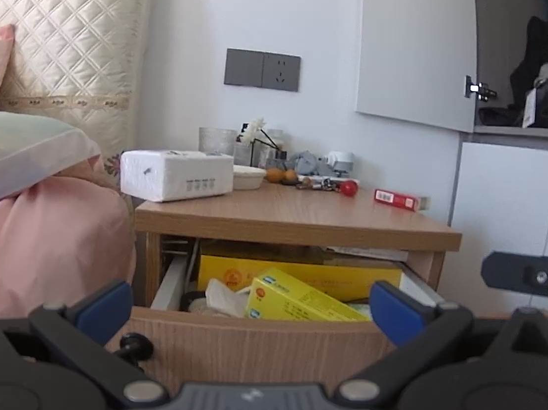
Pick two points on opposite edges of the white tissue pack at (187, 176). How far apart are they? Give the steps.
True size ≈ 15.9 cm
Opposite edges: (120, 175), (234, 177)
Size in pixels = √((234 - 120)² + (177 - 175)²) = 114 px
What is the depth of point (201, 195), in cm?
47.6
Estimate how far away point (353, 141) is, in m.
0.856
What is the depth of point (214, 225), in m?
0.391
